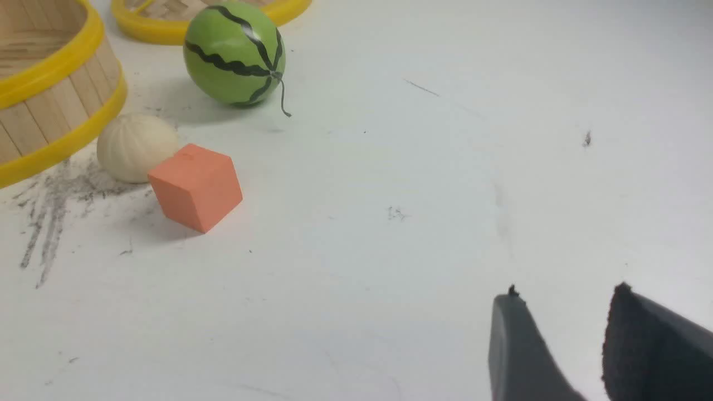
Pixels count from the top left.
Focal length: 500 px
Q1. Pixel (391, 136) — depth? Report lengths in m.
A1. 0.374 m

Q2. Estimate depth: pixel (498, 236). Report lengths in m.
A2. 0.296 m

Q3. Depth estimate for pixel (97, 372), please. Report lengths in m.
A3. 0.247 m

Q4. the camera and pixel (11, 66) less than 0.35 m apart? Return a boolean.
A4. false

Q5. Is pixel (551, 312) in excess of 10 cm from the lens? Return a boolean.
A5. true

